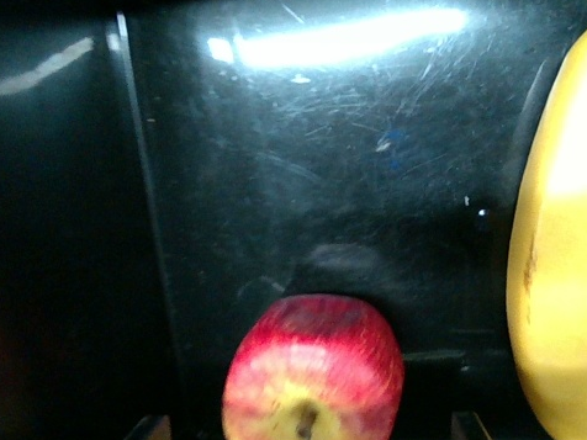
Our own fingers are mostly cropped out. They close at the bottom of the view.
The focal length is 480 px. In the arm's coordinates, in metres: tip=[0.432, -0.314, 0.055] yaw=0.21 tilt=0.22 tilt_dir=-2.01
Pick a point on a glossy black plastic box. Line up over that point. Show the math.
Glossy black plastic box: at (57, 190)
Spot straight below the gripper: (314, 425)
Offset right in the picture: about -0.091 m
Offset up in the picture: about 0.080 m
Picture right, in the arm's axes = (cos(yaw), sin(yaw)) = (cos(0.21), sin(0.21)) = (0.978, 0.208)
Picture up, in the arm's axes = (-sin(yaw), cos(yaw)) = (-0.208, 0.978)
Move = offset right * picture right + offset up * picture up = -0.091 * (0.978, 0.208) + 0.080 * (-0.208, 0.978) = (-0.106, 0.059) m
Target = tip + move = (0.432, -0.314) + (-0.106, 0.059) = (0.326, -0.255) m
Distance to move = sqrt((-0.106)^2 + 0.059^2) = 0.121 m
Lined up before the move (within 0.02 m)? 0.121 >= 0.02, so no
